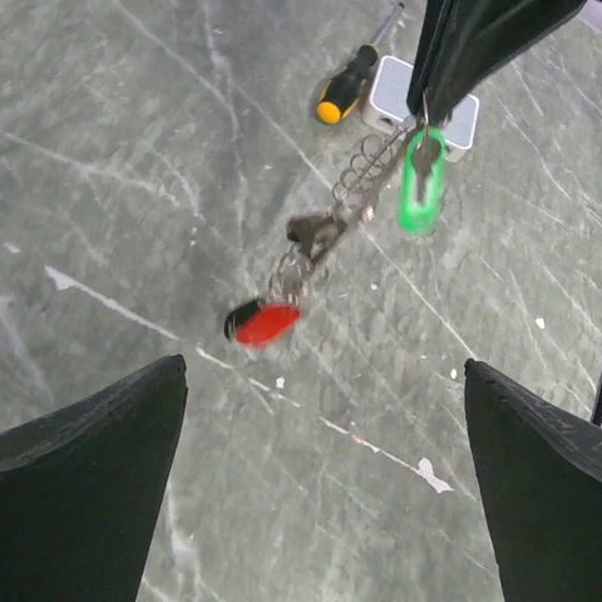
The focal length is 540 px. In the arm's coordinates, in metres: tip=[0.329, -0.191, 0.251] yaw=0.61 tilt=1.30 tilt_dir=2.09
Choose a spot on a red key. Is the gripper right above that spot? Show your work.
Red key: at (265, 322)
Spot straight below the gripper: (229, 462)
Offset right in the image ≈ 0.002 m
Offset up in the image ≈ 0.060 m
Image right, in the arm's axes = (cos(yaw), sin(yaw)) = (cos(0.61), sin(0.61)) = (0.820, 0.573)
Image up, in the arm's axes = (-sin(yaw), cos(yaw)) = (-0.573, 0.820)
Move = offset right · image right + offset up · image up = 0.002 · (0.820, 0.573) + 0.060 · (-0.573, 0.820) = (-0.033, 0.050) m
Target = tip + move = (0.329, -0.191) + (-0.033, 0.050) = (0.296, -0.141) m
Length of the move = √((-0.033)² + 0.050²) = 0.060 m
Lined up (within 0.02 m)? 0.060 ≥ 0.02, so no
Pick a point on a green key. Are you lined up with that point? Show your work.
Green key: at (420, 188)
Spot straight below the gripper: (229, 462)
Offset right in the image ≈ 0.052 m
Offset up in the image ≈ 0.095 m
Image right, in the arm's axes = (cos(yaw), sin(yaw)) = (cos(0.61), sin(0.61)) = (0.820, 0.573)
Image up, in the arm's axes = (-sin(yaw), cos(yaw)) = (-0.573, 0.820)
Move = offset right · image right + offset up · image up = 0.052 · (0.820, 0.573) + 0.095 · (-0.573, 0.820) = (-0.012, 0.108) m
Target = tip + move = (0.329, -0.191) + (-0.012, 0.108) = (0.317, -0.083) m
Length of the move = √((-0.012)² + 0.108²) = 0.109 m
Lined up (within 0.02 m)? 0.109 ≥ 0.02, so no
